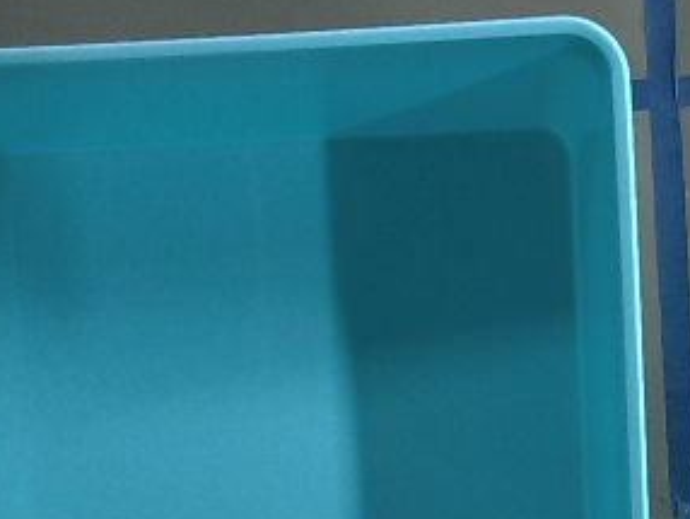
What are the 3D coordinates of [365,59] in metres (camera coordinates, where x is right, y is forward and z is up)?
(0.005, 0.278, 0.049)

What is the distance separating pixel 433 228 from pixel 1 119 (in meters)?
0.130

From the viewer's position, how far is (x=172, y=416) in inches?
14.78

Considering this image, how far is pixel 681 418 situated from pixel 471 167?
4.16 inches

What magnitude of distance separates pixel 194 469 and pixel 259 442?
0.076 ft

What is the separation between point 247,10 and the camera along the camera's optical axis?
376mm

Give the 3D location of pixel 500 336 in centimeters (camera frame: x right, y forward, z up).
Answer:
(5.0, 35.8, -2.5)

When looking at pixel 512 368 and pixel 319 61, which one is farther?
pixel 512 368

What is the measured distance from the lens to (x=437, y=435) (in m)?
0.361

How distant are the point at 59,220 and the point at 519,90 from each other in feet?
0.526

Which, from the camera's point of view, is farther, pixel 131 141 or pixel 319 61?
pixel 131 141

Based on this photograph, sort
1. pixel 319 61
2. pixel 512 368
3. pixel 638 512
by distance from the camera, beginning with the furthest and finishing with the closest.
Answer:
pixel 512 368 → pixel 319 61 → pixel 638 512

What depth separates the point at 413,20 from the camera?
0.367 metres

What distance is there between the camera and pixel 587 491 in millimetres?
352

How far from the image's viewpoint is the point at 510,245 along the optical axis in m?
0.358

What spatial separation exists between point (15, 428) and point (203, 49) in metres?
0.170

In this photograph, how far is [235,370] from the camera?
37.2 cm

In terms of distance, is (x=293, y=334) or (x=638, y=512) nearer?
(x=638, y=512)

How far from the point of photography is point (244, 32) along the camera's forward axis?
37.6 cm

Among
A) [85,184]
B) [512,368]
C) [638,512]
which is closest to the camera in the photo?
[638,512]

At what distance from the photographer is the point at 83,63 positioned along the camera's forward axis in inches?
11.07

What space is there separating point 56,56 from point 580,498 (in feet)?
0.663

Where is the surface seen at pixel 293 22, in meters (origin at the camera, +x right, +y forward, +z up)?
(-0.016, 0.373, 0.076)
